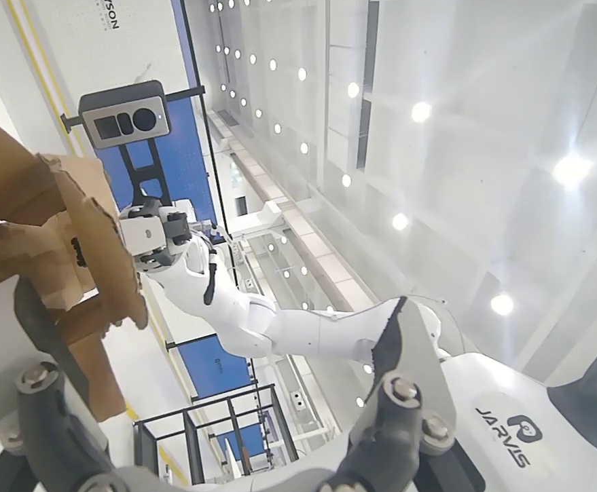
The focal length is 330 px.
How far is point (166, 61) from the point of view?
2496 millimetres

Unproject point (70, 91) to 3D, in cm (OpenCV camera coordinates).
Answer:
(-174.8, -123.2, 231.8)

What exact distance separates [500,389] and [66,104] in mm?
3112

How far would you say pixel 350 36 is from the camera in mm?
5322

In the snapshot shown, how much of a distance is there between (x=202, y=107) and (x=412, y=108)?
3101 mm

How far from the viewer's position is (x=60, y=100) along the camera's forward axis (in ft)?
7.60

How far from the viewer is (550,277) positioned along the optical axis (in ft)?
12.97

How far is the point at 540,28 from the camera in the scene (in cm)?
350.0

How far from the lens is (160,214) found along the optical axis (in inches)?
8.70

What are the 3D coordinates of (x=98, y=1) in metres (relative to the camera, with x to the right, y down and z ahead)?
(-1.365, -1.731, 2.130)

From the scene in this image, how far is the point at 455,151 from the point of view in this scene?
4.53 m

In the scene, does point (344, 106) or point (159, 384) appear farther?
point (344, 106)

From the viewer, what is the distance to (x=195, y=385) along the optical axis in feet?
14.09

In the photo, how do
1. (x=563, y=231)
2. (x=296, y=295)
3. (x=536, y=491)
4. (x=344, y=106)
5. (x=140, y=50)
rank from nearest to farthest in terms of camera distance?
1. (x=536, y=491)
2. (x=140, y=50)
3. (x=563, y=231)
4. (x=344, y=106)
5. (x=296, y=295)

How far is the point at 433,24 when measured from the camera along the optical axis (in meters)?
4.32

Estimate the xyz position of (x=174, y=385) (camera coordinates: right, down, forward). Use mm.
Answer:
(-1582, 1816, 3879)

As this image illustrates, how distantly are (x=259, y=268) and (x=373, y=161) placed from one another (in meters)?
3.04

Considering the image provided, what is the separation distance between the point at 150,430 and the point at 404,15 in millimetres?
5485

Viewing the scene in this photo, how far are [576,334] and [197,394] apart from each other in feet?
14.94

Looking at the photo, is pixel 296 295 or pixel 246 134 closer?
pixel 296 295

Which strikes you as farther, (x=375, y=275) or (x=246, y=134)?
(x=246, y=134)

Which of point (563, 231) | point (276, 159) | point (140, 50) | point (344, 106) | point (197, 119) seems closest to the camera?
point (140, 50)

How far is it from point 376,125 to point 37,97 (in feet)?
14.88
